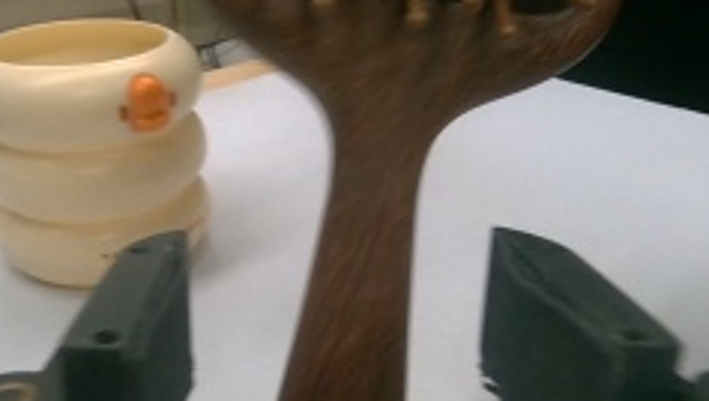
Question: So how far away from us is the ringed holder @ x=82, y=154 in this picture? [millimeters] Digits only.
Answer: 250

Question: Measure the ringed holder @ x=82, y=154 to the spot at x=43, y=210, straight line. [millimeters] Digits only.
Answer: 31

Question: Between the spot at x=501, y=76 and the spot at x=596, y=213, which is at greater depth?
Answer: spot at x=596, y=213

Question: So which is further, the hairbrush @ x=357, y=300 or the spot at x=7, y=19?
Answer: spot at x=7, y=19

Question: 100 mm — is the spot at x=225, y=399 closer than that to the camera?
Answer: Nope.

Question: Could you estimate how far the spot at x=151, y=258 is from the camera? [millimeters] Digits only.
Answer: 90

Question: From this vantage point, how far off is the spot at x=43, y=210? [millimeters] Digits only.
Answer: 256

